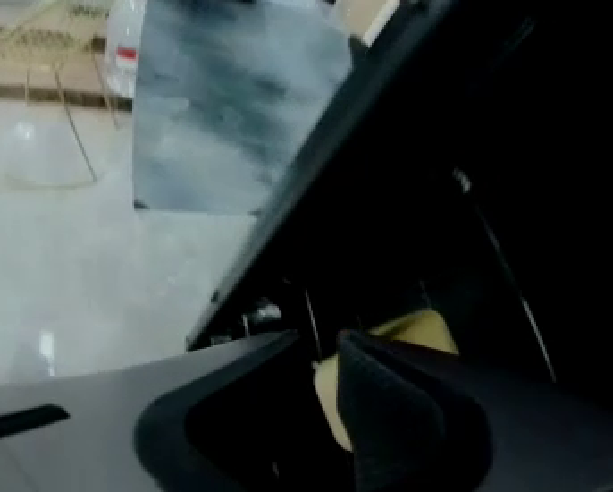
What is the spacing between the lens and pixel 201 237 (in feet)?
3.22

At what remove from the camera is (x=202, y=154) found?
0.75 meters

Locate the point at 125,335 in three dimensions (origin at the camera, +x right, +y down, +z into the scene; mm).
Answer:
(-534, 277, 724)

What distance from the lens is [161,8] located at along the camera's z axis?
36.3cm

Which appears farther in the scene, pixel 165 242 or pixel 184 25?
pixel 165 242

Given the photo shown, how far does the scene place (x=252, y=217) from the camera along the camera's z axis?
1130mm

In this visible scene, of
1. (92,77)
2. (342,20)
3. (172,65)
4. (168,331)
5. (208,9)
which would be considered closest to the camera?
(208,9)

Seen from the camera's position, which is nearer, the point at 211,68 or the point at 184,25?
the point at 184,25

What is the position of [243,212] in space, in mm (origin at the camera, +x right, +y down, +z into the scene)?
(-259, -137, 1095)

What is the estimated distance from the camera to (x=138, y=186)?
31.52 inches

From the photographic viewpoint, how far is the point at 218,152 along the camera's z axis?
764mm

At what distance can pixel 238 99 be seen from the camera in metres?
0.61

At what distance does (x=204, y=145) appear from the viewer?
0.72 metres

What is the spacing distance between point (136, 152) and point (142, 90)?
0.21 m

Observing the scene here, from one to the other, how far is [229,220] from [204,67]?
25.15 inches

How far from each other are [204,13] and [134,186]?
0.60m

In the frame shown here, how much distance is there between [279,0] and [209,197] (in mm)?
692

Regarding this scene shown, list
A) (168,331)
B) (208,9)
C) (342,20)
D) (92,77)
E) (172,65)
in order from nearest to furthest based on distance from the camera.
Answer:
1. (208,9)
2. (172,65)
3. (342,20)
4. (168,331)
5. (92,77)

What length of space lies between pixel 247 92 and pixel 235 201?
0.48 m

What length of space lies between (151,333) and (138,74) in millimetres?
710

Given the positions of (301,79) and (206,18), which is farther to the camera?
(301,79)

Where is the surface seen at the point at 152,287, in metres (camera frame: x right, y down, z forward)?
(-0.497, 0.143, 0.826)

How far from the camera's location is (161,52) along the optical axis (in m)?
0.45
